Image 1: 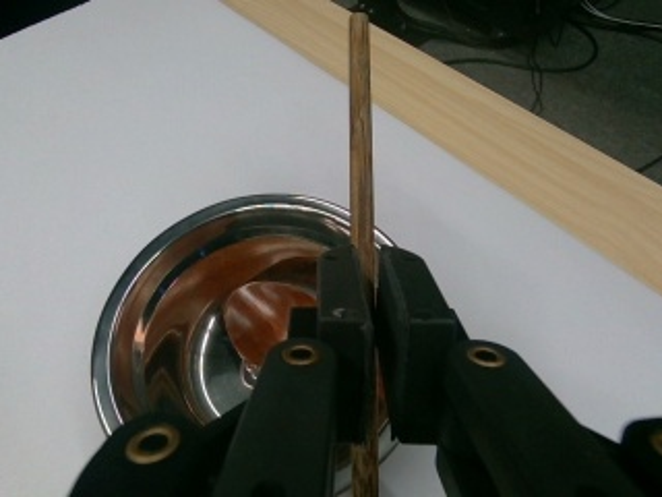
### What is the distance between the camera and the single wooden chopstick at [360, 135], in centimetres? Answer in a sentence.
I'd say 11.8 cm.

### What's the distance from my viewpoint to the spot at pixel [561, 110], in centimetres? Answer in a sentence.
That's 136.9 cm.

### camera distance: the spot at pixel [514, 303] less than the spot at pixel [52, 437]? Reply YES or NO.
NO

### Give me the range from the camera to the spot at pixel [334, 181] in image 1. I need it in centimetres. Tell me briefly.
Looks like 29.3 cm.

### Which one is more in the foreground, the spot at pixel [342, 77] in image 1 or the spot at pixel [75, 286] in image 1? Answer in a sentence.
That's the spot at pixel [75, 286] in image 1.

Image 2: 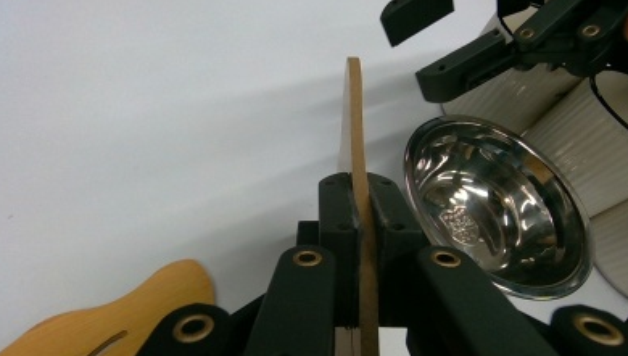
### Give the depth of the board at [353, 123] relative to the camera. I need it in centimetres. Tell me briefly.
Roughly 11.3 cm.

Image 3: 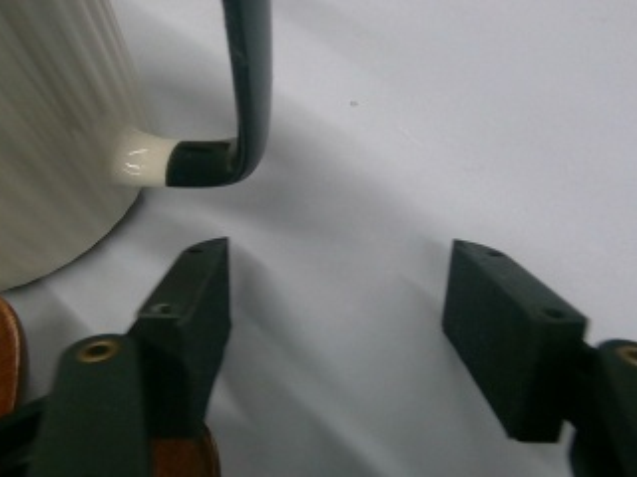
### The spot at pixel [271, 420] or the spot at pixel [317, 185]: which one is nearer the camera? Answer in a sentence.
The spot at pixel [271, 420] is closest.

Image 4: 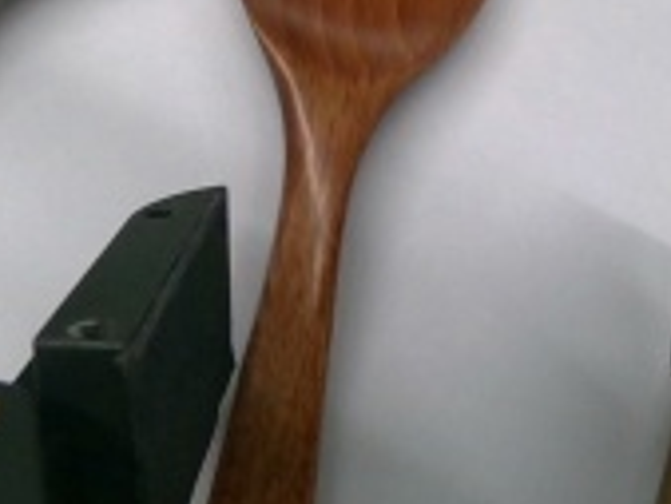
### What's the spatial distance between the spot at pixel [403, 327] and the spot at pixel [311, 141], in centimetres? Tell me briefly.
Close to 2.9 cm.

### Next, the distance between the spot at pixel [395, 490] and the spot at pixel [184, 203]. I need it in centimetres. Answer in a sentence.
The distance is about 4.7 cm.

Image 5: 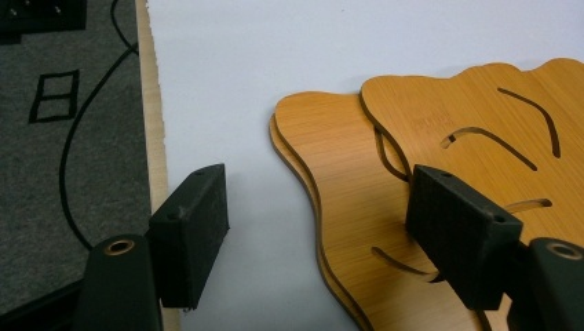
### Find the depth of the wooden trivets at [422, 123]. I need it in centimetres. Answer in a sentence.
It's 12.8 cm away.

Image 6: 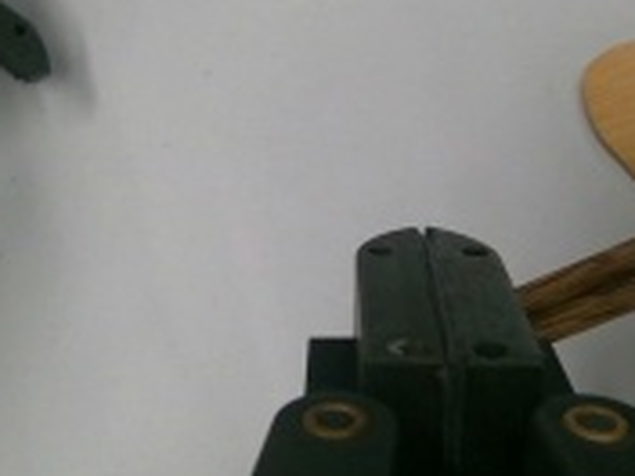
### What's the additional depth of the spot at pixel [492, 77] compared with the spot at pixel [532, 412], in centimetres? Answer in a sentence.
It's 12.1 cm deeper.

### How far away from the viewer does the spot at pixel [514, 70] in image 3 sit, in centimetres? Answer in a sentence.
I'd estimate 15.4 cm.

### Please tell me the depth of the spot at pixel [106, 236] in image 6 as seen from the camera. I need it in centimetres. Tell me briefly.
Estimated at 19.5 cm.

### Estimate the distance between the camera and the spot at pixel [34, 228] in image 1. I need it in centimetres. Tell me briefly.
Somewhere near 27.3 cm.

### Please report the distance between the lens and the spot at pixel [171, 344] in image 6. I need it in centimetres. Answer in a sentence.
I'd say 18.5 cm.

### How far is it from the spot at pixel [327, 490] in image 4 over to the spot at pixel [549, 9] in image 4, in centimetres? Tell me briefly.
About 8.5 cm, straight-line.

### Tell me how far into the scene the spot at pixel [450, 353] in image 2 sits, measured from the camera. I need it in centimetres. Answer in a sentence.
The camera is 5.6 cm from the spot at pixel [450, 353] in image 2.

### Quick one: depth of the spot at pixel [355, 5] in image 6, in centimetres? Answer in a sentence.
It's 20.4 cm away.

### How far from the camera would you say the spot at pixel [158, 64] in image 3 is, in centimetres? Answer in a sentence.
The spot at pixel [158, 64] in image 3 sits about 14.9 cm away.

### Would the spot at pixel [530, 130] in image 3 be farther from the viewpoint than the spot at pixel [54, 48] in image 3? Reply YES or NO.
YES

